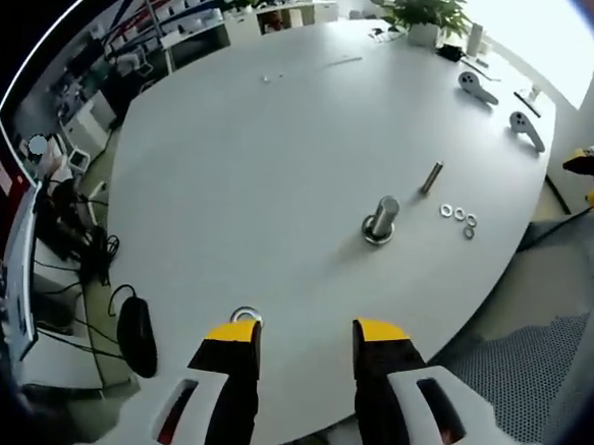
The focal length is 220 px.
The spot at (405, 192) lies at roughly 0.250 m from the camera.
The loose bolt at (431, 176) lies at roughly 0.213 m from the camera.
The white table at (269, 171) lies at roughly 0.293 m from the camera.
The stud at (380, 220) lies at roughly 0.184 m from the camera.
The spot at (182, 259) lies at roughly 0.250 m from the camera.
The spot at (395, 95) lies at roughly 0.355 m from the camera.
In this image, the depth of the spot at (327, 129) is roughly 0.319 m.
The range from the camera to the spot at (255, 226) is 0.257 m.
